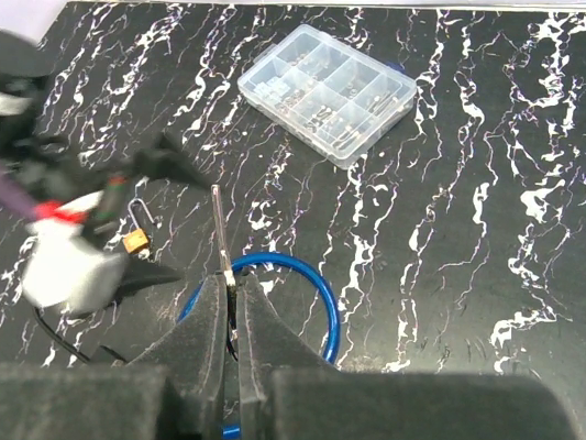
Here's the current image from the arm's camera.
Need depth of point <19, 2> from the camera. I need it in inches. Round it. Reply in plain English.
The depth is 33 inches.
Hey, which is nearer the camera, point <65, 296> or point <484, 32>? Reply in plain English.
Point <65, 296> is in front.
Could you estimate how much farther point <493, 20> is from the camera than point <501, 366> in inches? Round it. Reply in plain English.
Point <493, 20> is farther by 8 inches.
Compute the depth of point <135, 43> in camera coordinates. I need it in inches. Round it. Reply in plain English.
32 inches.
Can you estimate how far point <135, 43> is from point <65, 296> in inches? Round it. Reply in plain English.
I'd say 26 inches.
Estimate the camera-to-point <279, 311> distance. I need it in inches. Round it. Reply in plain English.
That's 21 inches.
